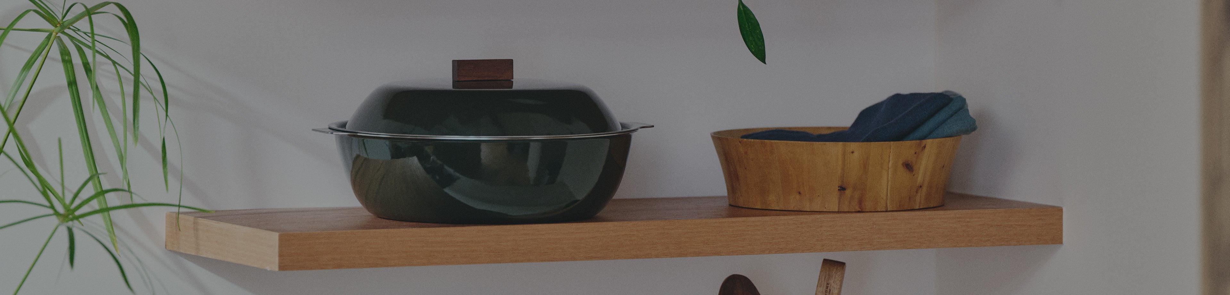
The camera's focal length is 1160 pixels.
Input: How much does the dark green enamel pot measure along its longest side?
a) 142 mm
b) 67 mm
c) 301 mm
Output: c
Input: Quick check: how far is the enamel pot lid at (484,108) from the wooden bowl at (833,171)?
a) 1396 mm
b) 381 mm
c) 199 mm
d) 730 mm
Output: b
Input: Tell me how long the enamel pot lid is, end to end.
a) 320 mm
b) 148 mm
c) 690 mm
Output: a
